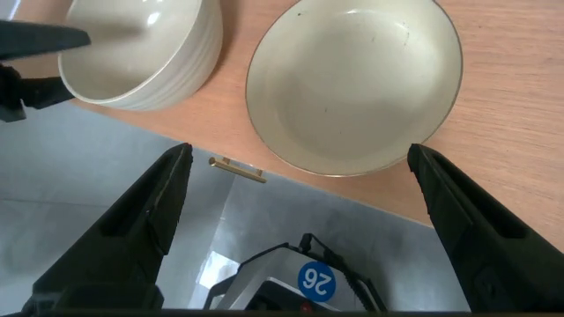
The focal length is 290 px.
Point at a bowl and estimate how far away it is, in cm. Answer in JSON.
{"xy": [355, 75], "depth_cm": 24.8}
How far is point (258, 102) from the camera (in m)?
0.263
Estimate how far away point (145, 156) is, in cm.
66.3
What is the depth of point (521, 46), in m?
0.210
